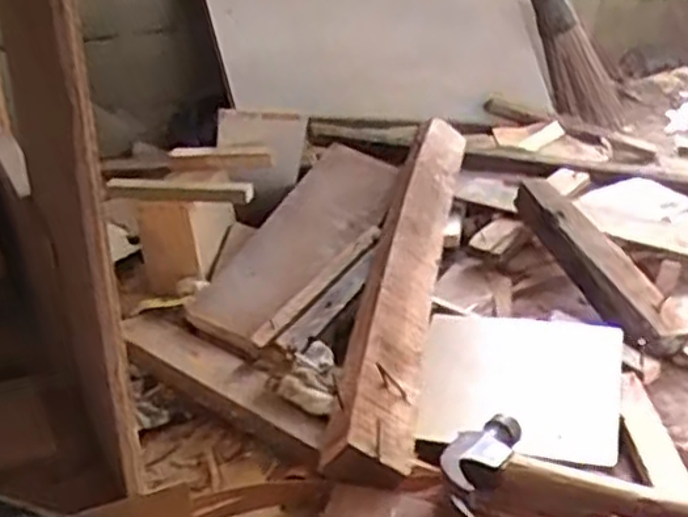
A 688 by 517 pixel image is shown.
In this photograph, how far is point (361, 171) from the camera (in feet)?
3.626

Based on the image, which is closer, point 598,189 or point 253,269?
point 253,269

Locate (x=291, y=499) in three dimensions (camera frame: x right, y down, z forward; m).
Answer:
(-0.044, 0.200, 0.672)

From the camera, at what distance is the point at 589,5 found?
179.5 cm

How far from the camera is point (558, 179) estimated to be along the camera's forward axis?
3.963ft

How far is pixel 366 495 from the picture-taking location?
64.2 cm

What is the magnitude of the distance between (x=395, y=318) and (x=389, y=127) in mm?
539

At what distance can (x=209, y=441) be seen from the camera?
75.7 centimetres

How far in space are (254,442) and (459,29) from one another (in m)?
1.094

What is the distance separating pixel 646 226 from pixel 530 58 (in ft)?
1.886

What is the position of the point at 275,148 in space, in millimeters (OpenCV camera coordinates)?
(-81, -130, 958)

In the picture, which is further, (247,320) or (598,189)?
(598,189)

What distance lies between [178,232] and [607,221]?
1.953ft

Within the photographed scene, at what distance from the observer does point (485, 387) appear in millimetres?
777

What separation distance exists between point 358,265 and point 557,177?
0.448 meters

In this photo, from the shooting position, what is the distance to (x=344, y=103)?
135.9 cm

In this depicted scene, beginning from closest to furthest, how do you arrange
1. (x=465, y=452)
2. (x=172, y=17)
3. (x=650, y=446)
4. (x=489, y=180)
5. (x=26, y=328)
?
(x=465, y=452)
(x=650, y=446)
(x=26, y=328)
(x=489, y=180)
(x=172, y=17)

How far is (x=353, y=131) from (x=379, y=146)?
0.154 ft

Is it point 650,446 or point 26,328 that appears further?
point 26,328

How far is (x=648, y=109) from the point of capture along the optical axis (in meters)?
1.796

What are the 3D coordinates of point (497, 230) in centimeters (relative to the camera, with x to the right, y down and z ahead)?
(20.2, -3.7, 107.4)

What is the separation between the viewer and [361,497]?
63.9cm

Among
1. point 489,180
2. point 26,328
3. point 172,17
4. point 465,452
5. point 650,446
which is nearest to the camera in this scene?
point 465,452
